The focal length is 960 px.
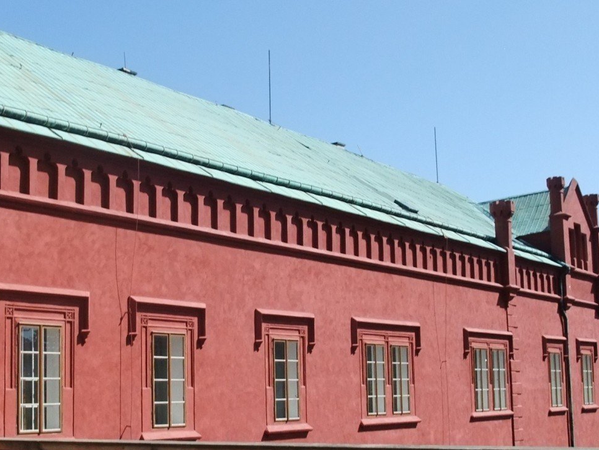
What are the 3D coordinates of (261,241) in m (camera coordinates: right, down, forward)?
(-0.78, 0.34, 19.69)

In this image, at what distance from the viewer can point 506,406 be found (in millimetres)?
28746

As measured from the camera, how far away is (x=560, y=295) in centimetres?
3320

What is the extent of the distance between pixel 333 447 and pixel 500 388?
65.5 ft

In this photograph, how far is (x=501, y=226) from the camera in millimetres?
29828

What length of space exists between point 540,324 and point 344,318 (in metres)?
11.8

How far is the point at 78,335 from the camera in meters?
15.6

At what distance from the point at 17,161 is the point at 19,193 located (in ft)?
1.84

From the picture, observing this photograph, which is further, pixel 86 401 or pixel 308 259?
pixel 308 259

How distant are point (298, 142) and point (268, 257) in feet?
30.8

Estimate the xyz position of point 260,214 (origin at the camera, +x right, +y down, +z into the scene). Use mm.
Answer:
(-806, -209, 20008)

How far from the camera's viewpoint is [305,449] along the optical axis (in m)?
9.79

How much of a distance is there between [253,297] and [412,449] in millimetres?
10594

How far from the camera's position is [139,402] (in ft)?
53.9

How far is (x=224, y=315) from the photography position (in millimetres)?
18559

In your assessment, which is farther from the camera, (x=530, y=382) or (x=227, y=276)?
(x=530, y=382)

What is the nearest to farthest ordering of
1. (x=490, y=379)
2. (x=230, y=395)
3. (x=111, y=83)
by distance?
1. (x=230, y=395)
2. (x=111, y=83)
3. (x=490, y=379)

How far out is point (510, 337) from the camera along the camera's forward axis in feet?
96.1

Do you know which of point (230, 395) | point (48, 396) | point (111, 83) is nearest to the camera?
point (48, 396)

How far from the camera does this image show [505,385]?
2886 centimetres

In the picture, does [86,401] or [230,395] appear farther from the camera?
[230,395]

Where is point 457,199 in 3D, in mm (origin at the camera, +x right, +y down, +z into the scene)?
(5874, -918, 36164)

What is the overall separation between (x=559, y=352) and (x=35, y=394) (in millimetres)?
22039
